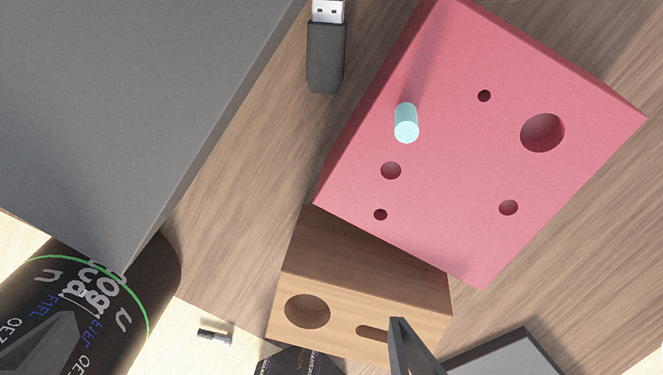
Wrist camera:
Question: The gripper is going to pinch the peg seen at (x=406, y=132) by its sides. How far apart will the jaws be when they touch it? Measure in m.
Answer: 0.008 m.

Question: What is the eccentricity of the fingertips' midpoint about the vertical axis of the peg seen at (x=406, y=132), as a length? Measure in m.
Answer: 0.047 m.

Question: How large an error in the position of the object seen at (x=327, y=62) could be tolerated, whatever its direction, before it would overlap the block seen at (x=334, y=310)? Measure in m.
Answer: 0.065 m.

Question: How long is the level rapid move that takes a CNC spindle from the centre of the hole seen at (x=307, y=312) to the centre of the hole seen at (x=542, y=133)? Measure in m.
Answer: 0.123 m.

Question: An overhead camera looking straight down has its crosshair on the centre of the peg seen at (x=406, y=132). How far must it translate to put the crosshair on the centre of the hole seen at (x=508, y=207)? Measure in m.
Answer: 0.059 m.

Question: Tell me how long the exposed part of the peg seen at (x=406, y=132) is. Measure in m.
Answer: 0.019 m.

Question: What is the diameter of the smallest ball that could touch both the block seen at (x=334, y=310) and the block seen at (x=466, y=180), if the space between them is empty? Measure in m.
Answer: 0.010 m.

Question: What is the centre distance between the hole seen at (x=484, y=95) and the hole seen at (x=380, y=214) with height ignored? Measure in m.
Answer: 0.064 m.

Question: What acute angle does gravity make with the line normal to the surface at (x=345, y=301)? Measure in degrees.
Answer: 0°.

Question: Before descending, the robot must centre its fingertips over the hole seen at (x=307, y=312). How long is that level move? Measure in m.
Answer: 0.070 m.

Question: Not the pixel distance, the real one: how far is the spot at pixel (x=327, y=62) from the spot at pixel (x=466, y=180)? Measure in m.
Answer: 0.077 m.

